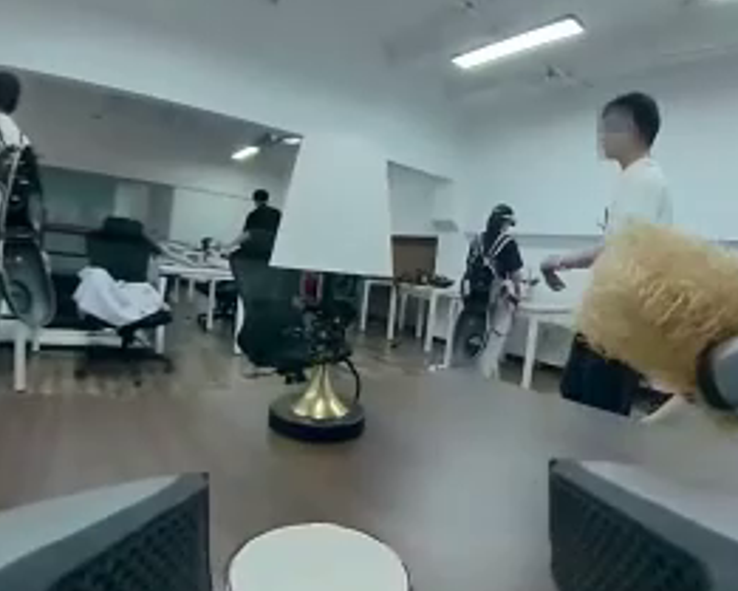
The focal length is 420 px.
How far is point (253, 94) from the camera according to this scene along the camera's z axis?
3595 mm

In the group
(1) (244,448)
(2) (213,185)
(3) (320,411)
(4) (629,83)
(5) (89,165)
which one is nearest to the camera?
(1) (244,448)

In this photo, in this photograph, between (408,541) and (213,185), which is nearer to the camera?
(408,541)

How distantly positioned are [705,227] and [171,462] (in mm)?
4122

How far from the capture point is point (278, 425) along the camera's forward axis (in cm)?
53.0

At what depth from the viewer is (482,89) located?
4553 millimetres

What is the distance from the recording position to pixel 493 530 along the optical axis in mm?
354

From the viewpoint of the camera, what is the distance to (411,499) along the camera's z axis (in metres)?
0.40

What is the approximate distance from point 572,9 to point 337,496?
4.14 metres

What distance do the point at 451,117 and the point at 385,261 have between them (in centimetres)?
500.9

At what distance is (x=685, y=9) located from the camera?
2.55m

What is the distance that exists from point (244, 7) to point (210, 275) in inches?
98.23

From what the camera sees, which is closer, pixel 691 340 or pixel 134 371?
pixel 691 340

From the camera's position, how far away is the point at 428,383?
2.815 ft

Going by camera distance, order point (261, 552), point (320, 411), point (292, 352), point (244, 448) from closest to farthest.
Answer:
1. point (261, 552)
2. point (244, 448)
3. point (320, 411)
4. point (292, 352)

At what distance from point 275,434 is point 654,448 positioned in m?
0.55

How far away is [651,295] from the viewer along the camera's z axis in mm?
124

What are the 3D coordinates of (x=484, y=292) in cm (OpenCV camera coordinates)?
(91.5, -1.7, 328.7)

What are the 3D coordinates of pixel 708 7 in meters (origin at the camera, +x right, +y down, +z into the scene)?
(2.725, -2.281, 2.395)

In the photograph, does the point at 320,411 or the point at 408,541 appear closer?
the point at 408,541

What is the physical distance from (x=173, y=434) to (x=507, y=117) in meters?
5.02

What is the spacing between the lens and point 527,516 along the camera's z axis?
37.9cm

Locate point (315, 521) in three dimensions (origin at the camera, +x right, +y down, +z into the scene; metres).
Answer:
(-0.047, 0.198, 0.350)
